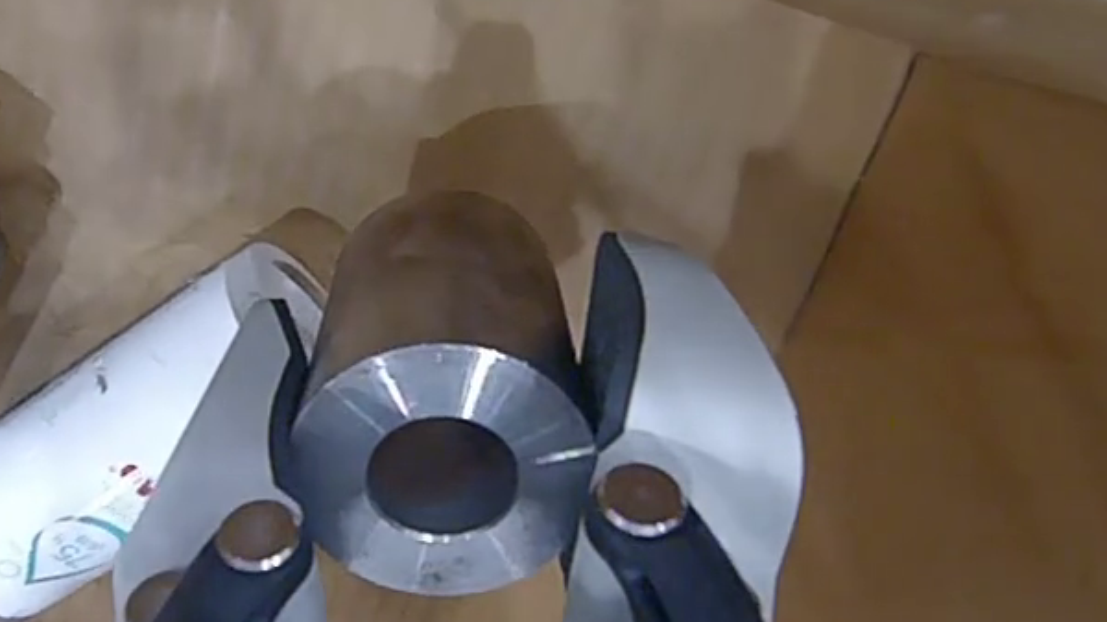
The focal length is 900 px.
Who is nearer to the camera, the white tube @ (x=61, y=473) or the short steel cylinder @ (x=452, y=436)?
short steel cylinder
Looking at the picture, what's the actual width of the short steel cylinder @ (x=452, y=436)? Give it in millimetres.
32
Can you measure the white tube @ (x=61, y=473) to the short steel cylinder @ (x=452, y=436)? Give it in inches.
3.8
